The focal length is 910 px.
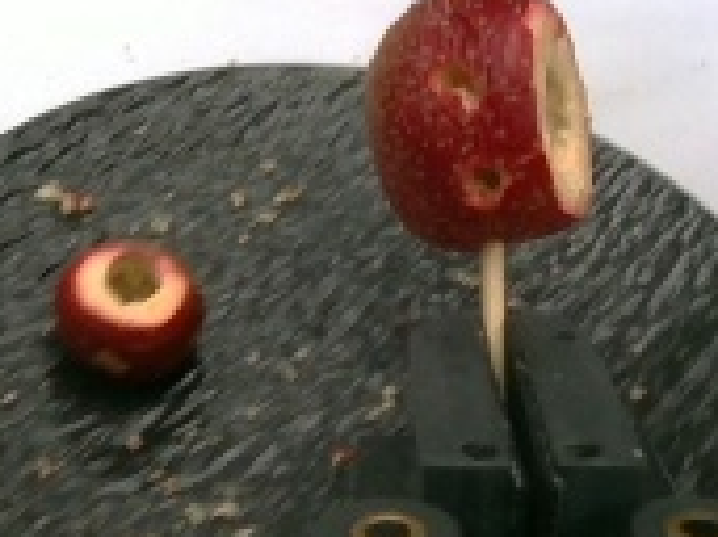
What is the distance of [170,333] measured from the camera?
7.19 inches

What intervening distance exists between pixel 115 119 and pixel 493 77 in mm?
173

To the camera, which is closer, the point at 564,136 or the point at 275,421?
the point at 564,136

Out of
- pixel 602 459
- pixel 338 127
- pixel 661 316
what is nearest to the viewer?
pixel 602 459

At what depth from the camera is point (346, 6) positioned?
34.3 centimetres

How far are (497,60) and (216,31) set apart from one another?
248 millimetres

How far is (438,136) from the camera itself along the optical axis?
0.09 m

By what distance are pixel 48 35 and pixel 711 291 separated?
8.58 inches

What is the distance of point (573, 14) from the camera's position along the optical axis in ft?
1.20

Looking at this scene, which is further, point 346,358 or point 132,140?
point 132,140

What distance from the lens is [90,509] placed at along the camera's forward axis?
0.537 ft

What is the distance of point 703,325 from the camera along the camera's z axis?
0.21m

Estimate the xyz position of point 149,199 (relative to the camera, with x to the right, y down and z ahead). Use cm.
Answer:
(-5.1, -1.7, 22.8)

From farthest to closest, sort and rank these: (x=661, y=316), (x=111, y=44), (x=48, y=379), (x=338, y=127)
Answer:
(x=111, y=44), (x=338, y=127), (x=661, y=316), (x=48, y=379)

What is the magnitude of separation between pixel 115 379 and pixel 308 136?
0.310 ft

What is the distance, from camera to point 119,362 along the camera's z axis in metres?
0.18

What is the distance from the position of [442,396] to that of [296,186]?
0.530ft

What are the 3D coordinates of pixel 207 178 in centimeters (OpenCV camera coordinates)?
(-3.8, -2.3, 23.7)

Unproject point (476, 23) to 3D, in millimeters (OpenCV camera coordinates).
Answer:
(11, -23, 87)

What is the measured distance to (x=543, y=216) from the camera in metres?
0.09

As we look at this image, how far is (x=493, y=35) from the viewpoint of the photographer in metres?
0.09

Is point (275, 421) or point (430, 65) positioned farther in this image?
point (275, 421)

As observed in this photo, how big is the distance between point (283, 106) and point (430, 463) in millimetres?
191
